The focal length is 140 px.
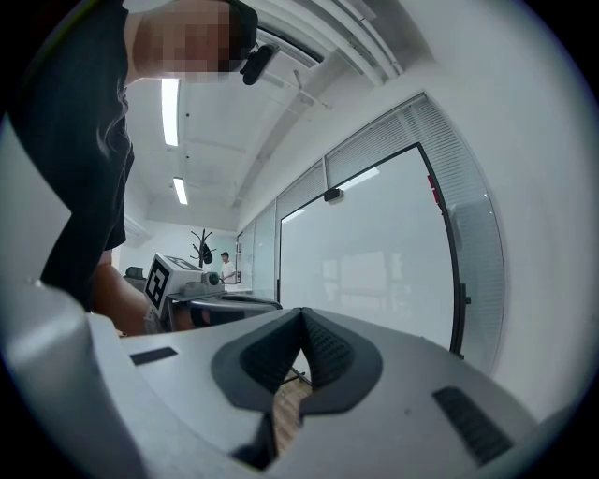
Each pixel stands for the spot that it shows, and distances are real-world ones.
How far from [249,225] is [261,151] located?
184.1 cm

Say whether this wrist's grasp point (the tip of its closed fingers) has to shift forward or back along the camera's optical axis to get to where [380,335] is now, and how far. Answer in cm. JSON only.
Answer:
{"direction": "back", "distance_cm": 4.6}

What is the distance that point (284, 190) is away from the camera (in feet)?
6.79

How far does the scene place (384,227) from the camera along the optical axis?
0.56m

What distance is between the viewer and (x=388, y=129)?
82.7cm

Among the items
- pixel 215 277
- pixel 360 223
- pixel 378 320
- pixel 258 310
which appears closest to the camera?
pixel 258 310

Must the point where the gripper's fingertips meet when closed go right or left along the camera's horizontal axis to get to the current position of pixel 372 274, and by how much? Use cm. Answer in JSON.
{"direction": "right", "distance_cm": 32.8}

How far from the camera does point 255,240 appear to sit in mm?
2971

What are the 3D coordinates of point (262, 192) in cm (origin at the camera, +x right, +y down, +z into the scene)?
(-82.0, -99.3, 287.7)

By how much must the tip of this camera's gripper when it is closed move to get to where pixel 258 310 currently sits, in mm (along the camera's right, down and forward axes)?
(-37, 22, 29)

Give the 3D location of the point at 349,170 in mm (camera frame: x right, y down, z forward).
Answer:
(430, -604, 1147)

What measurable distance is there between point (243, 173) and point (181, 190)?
153.7 centimetres

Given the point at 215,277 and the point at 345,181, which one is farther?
the point at 345,181

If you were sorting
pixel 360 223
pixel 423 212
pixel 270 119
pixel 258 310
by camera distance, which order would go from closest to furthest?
pixel 258 310 → pixel 423 212 → pixel 360 223 → pixel 270 119

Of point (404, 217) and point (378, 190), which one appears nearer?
point (404, 217)

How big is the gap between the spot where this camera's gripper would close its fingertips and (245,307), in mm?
61

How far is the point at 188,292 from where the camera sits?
14.5 centimetres

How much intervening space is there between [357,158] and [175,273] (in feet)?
4.45

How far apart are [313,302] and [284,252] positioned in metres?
0.52

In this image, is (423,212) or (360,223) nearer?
(423,212)

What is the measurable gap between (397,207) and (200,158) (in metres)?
3.65

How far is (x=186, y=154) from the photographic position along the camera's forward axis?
2273 millimetres

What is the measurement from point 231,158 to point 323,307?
130.88 inches

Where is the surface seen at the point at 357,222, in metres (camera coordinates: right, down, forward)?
(0.282, -0.083, 0.680)

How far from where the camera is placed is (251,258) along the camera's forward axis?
3150mm

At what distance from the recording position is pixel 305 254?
1.00 metres

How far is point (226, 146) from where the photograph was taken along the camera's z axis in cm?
233.7
